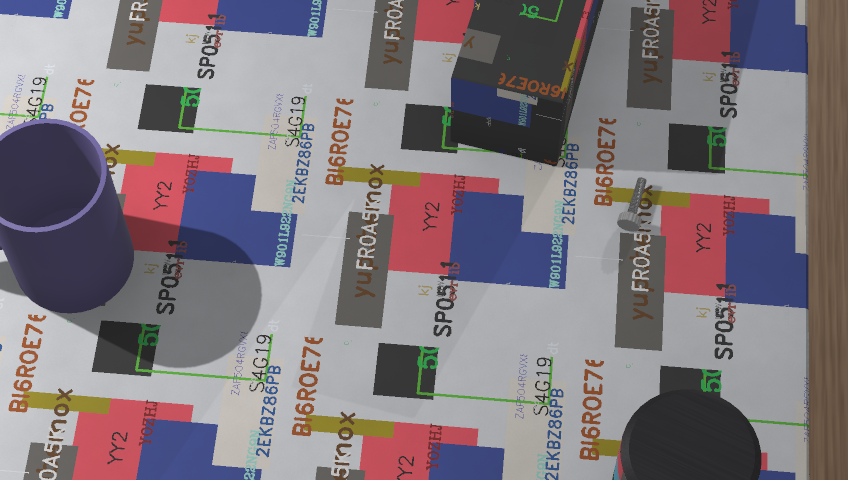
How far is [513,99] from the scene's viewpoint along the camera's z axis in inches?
44.13

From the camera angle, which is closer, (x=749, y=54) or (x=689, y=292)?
(x=689, y=292)

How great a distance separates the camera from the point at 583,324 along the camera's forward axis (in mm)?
1127

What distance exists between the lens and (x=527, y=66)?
1121 millimetres

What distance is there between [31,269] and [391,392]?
0.224m

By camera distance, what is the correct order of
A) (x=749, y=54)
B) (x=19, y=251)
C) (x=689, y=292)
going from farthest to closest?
(x=749, y=54) → (x=689, y=292) → (x=19, y=251)

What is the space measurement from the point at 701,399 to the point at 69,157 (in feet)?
1.315

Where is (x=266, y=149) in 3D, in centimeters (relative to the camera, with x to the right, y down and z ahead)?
(-10.1, -5.8, 118.5)

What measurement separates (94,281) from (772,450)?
1.357ft

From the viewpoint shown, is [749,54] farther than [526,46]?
Yes

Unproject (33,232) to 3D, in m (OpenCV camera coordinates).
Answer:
(-0.219, -0.004, 1.039)

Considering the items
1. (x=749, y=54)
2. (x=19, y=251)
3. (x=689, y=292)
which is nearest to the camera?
(x=19, y=251)

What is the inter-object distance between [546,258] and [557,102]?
0.101 meters

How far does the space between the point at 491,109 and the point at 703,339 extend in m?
0.190

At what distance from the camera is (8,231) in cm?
104.6

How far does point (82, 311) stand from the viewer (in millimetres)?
1133

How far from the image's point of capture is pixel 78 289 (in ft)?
3.633

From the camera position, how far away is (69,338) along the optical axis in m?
1.125

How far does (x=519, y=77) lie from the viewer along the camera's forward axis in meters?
1.117

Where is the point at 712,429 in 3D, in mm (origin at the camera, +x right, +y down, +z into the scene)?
(152, 100, 978)

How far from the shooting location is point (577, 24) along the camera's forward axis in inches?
44.67

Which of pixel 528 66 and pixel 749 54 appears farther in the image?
pixel 749 54

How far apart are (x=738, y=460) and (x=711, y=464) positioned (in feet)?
0.047
